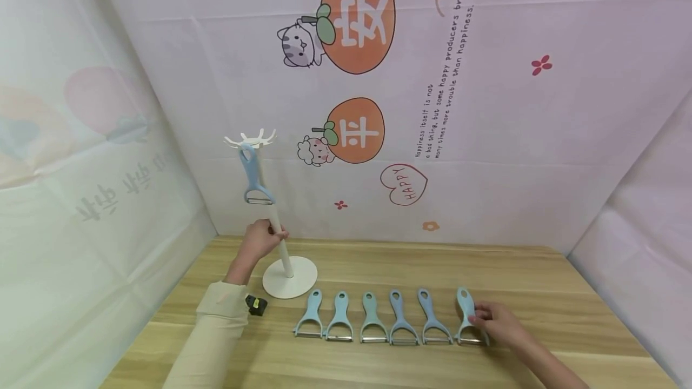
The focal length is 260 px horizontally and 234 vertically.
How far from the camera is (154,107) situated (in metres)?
0.537

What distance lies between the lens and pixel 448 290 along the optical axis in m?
0.599

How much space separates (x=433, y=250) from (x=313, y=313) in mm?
384

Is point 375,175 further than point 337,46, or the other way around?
point 375,175

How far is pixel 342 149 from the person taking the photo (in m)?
0.577

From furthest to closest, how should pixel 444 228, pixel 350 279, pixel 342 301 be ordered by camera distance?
pixel 444 228 > pixel 350 279 > pixel 342 301

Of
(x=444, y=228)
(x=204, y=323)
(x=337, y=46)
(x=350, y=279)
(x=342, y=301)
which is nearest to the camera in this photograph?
(x=204, y=323)

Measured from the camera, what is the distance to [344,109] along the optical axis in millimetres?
518

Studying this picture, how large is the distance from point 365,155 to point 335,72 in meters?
0.202

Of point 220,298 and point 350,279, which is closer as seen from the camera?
point 220,298

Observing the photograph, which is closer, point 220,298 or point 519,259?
point 220,298

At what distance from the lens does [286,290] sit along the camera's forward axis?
62.8cm

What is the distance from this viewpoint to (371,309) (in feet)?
1.866

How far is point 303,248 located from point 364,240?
181mm

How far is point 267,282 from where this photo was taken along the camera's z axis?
0.650 meters

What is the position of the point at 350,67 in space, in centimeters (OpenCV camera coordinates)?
(2.0, -25.5, 46.5)

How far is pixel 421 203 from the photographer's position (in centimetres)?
66.6

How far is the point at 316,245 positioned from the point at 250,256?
0.322 metres

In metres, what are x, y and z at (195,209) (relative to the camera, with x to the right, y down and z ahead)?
(-0.396, 0.047, 0.706)

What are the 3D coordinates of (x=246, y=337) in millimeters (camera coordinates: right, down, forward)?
(-193, 329, 531)

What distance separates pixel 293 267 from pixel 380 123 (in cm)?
46.5

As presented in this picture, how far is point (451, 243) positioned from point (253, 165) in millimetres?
616

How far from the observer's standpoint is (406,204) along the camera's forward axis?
0.665 meters
